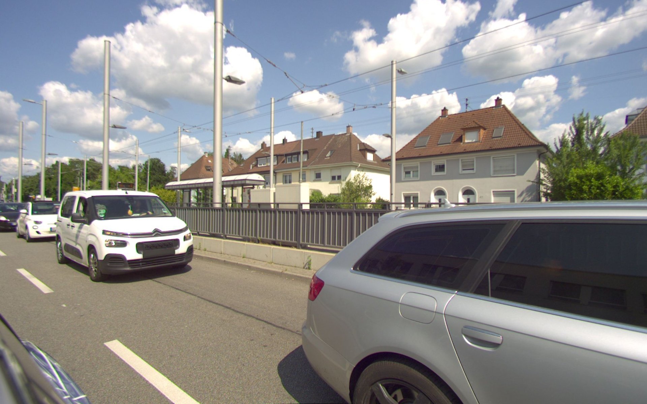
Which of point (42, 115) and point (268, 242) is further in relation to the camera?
point (42, 115)

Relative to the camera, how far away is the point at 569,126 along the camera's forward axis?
2465cm

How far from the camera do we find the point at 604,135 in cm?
2129

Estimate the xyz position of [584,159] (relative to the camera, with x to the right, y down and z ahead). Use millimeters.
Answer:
(18553, -2786, 23409)

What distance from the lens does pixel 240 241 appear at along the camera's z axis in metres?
8.50

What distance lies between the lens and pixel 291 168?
44.0 m

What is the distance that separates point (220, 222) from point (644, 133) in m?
27.6

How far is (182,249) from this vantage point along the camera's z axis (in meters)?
6.91

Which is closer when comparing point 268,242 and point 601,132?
point 268,242

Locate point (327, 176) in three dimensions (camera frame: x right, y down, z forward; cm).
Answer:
(106, -283, 4055)

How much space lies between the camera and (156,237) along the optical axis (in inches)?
255

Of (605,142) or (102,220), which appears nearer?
(102,220)

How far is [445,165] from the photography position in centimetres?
3109

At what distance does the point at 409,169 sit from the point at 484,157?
23.1 ft

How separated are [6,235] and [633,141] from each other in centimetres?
3277

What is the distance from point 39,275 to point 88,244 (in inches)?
50.4

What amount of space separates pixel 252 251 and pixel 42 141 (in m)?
26.8

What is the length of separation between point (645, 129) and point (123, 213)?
3044 centimetres

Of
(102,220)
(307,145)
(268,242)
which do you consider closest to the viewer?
(102,220)

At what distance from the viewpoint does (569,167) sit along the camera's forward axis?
21.1 meters

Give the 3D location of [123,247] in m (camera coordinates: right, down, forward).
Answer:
(-3.55, 0.82, 6.14)

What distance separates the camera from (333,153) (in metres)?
42.3

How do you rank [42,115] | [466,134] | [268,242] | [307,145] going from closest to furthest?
[268,242]
[42,115]
[466,134]
[307,145]
